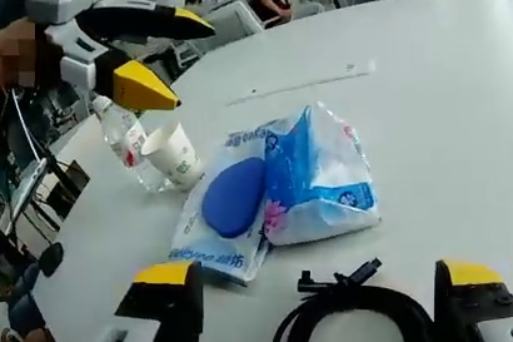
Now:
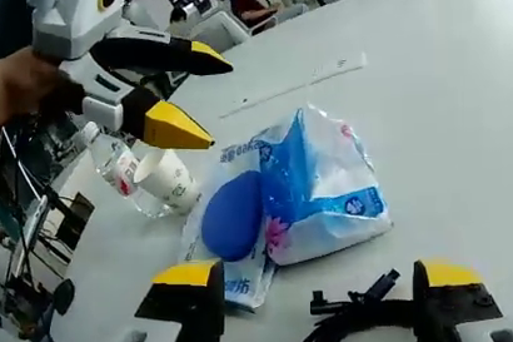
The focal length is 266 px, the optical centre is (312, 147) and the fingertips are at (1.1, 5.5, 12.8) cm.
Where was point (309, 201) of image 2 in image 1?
[309, 188]
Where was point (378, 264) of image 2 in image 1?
[365, 253]
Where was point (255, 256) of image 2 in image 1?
[252, 234]
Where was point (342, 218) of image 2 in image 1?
[336, 207]
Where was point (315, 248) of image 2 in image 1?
[308, 232]
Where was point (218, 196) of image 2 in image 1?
[221, 176]
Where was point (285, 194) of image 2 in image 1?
[287, 181]
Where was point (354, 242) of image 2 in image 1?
[344, 231]
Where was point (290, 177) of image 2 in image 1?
[293, 166]
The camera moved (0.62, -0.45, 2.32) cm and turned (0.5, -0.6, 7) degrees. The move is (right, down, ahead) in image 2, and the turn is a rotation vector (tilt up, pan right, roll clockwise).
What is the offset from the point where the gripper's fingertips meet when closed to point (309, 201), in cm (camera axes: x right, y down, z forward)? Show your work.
Match in image 1: (309, 188)
Lens distortion: small
Without the rotation = (309, 188) rotated by (-0.5, 0.6, -7) degrees = (317, 190)
Parallax in y = 190 − 201 = -11 px
Pixels from centre = 190 − 147 = 43 px
Depth = (focal length × move down − pixels from centre × move ahead) ÷ parallax = (266 × (-0.45) − 43 × 2.32) ÷ (-11) = (-119.7 − 99.76) ÷ (-11) = -219.46 ÷ (-11) = 20.0 cm
Right of the camera = (x − centre x) × depth ÷ focal length = (309 − 312) × 20.0 ÷ 266 = -0.2 cm
Down from the camera = (y − centre y) × depth ÷ focal length = (201 − 147) × 20.0 ÷ 266 = 4.1 cm
From the fingertips = (right, down, depth) − fingertips = (-0.2, 4.1, 20.0) − (1.1, 5.5, 12.8) = (-1.3, -1.4, 7.2) cm
If I closed now, would that point be between the fingertips? no
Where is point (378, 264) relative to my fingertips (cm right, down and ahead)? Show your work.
Match in image 1: (365, 253)
Lens distortion: too large to triangulate
Estimated depth ≈ 18.7 cm
Right of the camera ≈ 5.1 cm
Down from the camera ≈ 9.1 cm
From the fingertips = (right, down, depth) − fingertips = (5.1, 9.1, 18.7) − (1.1, 5.5, 12.8) = (4.0, 3.6, 5.9) cm
If I closed now, would that point be between the fingertips? no
